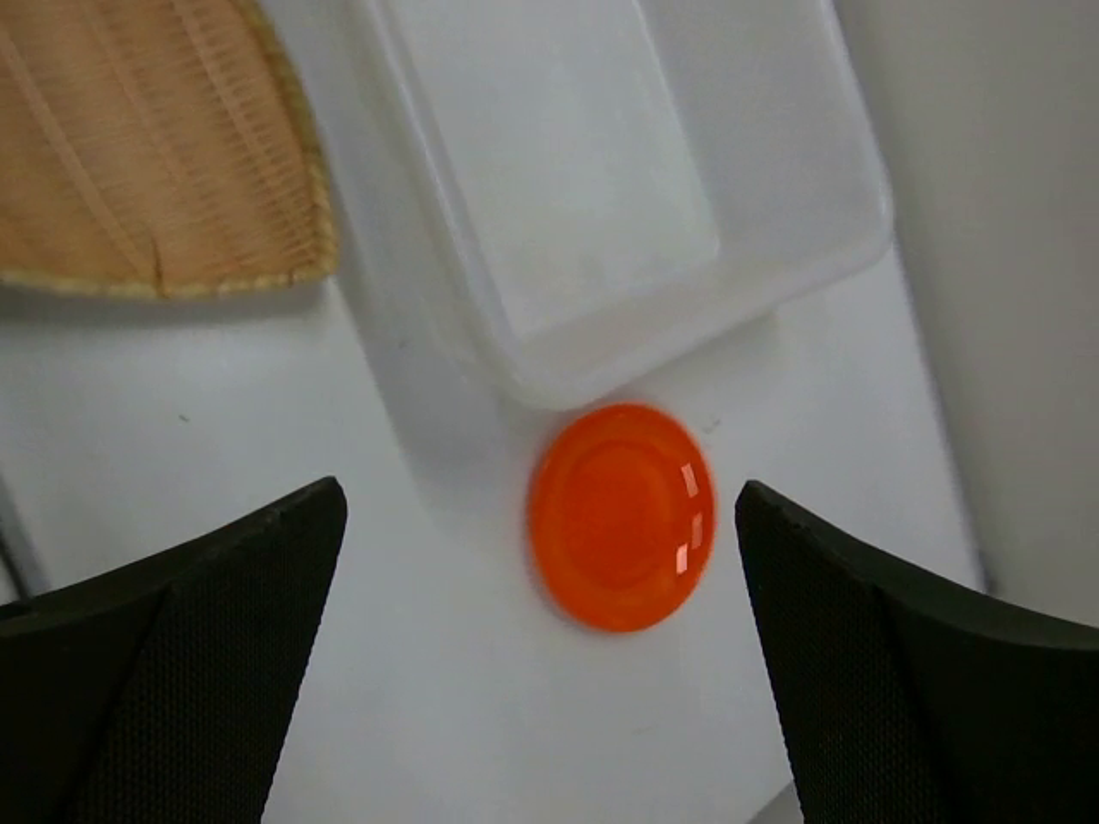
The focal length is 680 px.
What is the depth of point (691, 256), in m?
0.508
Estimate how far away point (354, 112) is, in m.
0.385
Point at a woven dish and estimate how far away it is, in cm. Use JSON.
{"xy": [162, 163], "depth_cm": 32.9}
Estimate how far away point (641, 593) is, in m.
0.461
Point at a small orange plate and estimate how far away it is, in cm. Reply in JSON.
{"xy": [620, 507], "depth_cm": 46.0}
